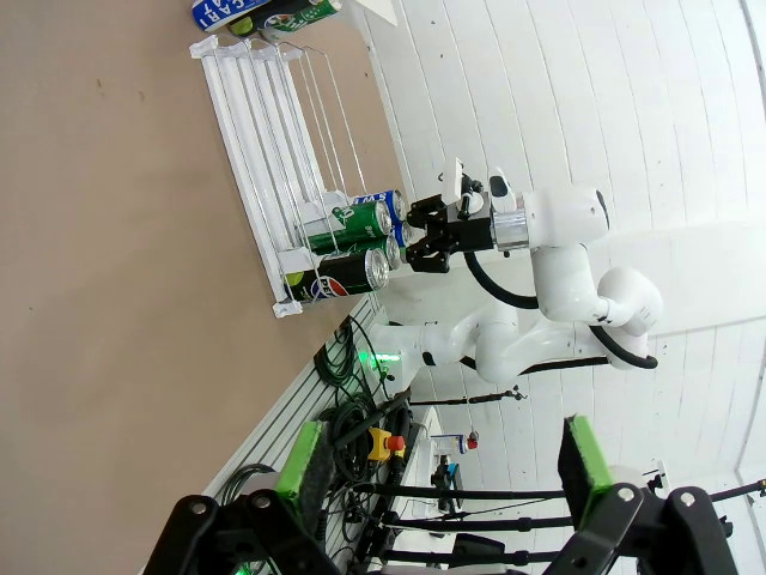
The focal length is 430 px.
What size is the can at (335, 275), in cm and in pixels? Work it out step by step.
True size ≈ 13.9 cm
Edges: (286, 284), (388, 267)
Size in pixels = √((388 - 286)² + (284 - 267)²) = 103 px
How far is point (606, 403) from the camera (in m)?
2.137
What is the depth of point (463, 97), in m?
1.815
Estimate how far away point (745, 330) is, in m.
1.712
